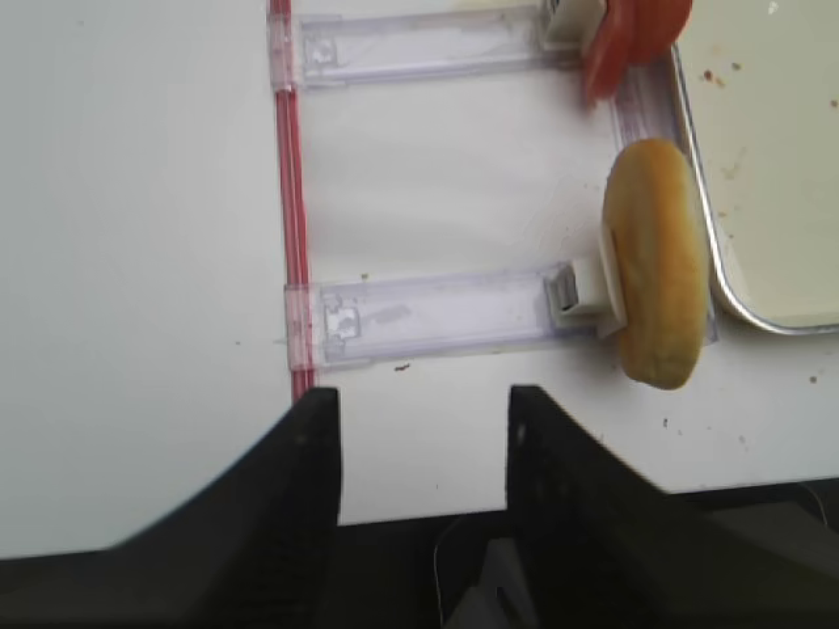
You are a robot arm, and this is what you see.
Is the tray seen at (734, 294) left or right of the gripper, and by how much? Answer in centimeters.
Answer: 14.6 cm to the right
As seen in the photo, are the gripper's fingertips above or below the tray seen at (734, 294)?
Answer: below
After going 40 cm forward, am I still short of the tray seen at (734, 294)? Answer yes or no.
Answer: no
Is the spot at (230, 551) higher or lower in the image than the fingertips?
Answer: lower
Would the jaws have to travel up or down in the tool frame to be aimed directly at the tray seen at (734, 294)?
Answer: down
